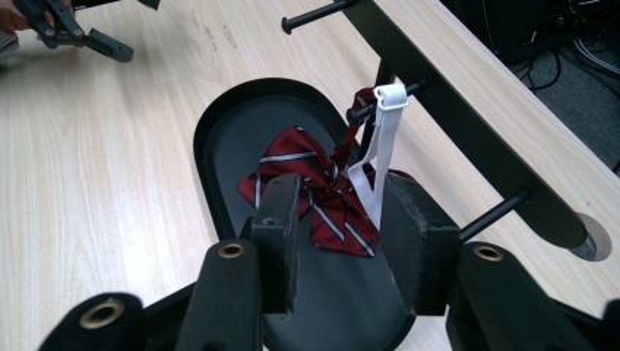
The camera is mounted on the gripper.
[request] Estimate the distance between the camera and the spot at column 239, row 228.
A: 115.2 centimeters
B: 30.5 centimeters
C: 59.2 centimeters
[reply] B
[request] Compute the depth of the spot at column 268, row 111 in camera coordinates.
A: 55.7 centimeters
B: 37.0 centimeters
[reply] B
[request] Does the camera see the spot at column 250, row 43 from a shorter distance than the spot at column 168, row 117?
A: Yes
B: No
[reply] B
